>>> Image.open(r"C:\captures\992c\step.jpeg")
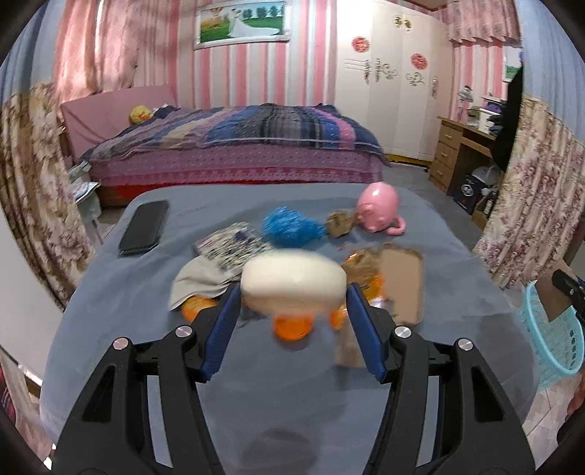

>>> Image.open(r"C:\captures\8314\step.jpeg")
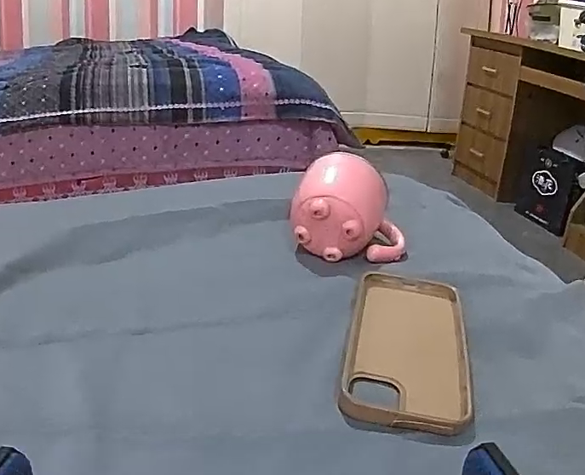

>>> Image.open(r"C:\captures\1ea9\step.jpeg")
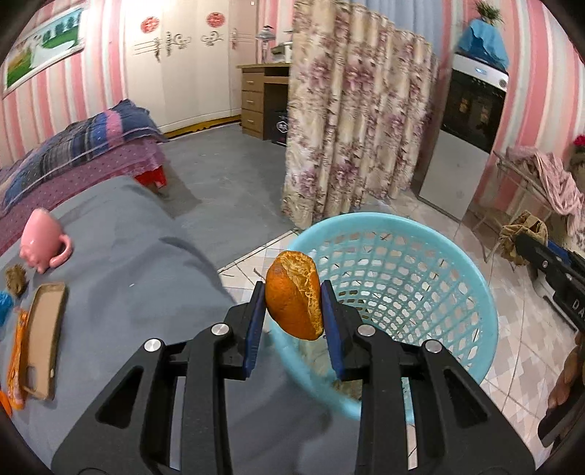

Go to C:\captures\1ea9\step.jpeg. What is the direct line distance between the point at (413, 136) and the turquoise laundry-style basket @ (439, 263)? approximately 99.7 cm
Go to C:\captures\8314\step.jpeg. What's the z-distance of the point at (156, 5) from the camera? approximately 287.6 cm
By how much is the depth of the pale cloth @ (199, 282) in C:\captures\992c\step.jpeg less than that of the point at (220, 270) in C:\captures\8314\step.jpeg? 14.5 cm
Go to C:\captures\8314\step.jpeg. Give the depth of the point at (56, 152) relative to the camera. approximately 116.3 cm
